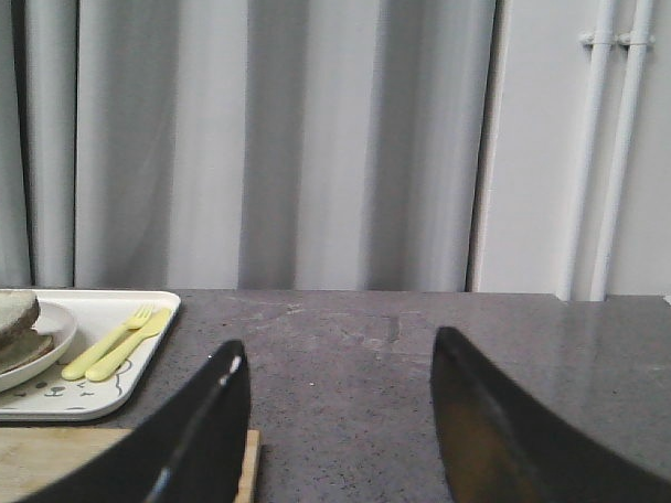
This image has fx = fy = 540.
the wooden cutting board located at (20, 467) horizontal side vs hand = left
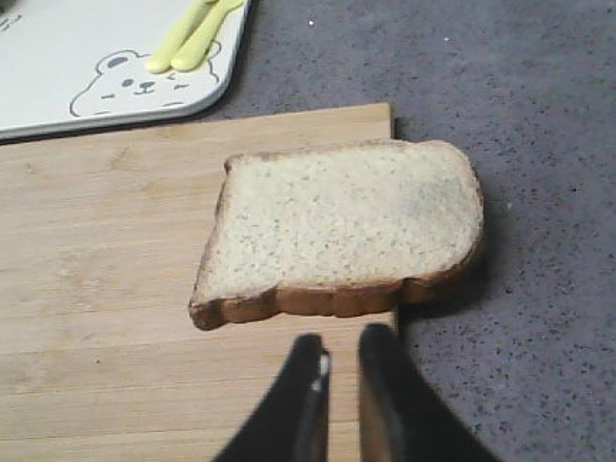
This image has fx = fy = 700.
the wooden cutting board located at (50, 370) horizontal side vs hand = left
